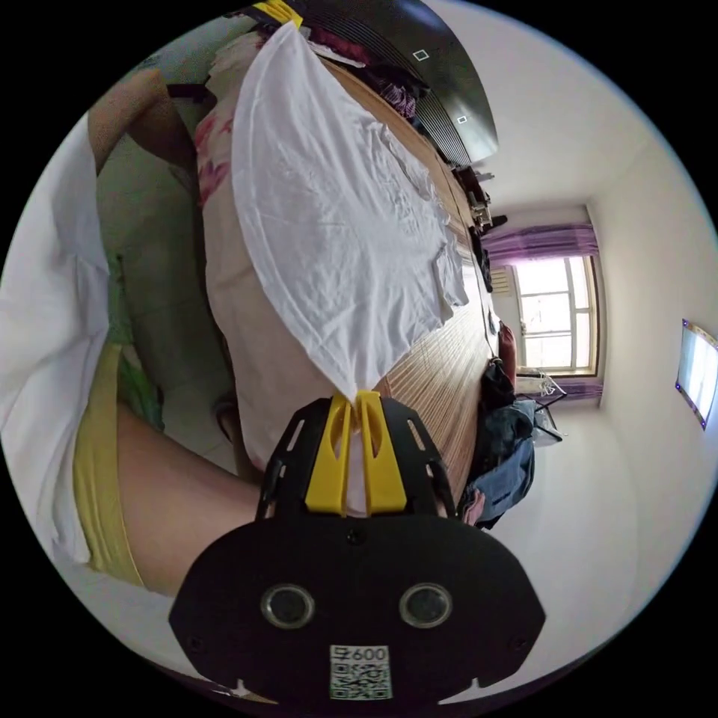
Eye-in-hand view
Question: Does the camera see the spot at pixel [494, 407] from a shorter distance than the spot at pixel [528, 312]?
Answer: Yes.

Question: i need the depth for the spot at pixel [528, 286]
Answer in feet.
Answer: 12.3 feet.

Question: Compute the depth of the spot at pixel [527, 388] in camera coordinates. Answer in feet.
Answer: 11.3 feet.

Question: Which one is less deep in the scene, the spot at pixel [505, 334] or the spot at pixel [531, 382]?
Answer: The spot at pixel [505, 334].

